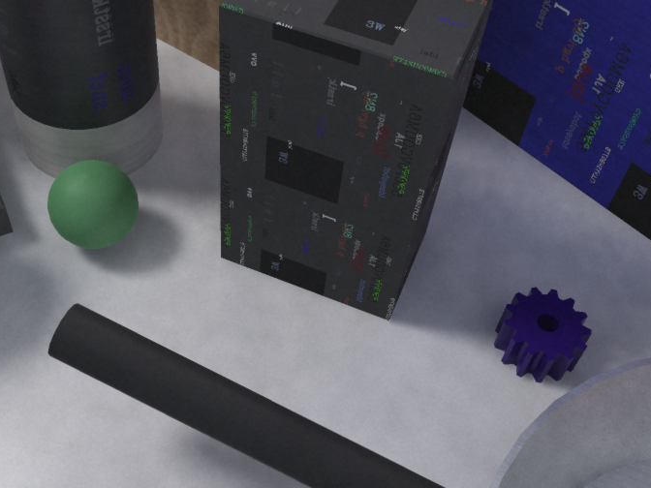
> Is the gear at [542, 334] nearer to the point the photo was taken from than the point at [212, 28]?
Yes
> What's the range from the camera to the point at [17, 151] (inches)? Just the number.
18.3
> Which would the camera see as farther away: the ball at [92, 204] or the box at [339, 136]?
ball
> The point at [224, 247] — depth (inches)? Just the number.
16.8
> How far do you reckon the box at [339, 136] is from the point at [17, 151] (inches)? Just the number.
8.3
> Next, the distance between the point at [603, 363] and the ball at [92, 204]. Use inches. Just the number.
9.7
